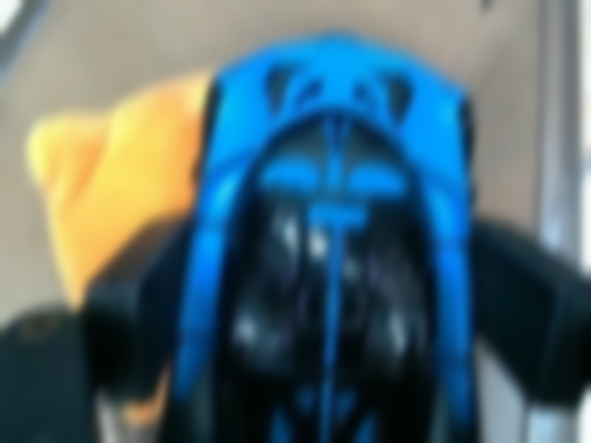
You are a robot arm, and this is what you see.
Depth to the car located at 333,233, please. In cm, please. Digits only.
8.1
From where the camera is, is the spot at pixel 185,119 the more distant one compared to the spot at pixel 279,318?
yes
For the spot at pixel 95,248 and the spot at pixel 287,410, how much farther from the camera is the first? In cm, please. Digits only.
5.3
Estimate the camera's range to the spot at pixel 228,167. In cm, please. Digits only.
8.5
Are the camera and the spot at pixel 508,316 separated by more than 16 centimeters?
no
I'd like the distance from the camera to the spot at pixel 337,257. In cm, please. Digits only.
8.0
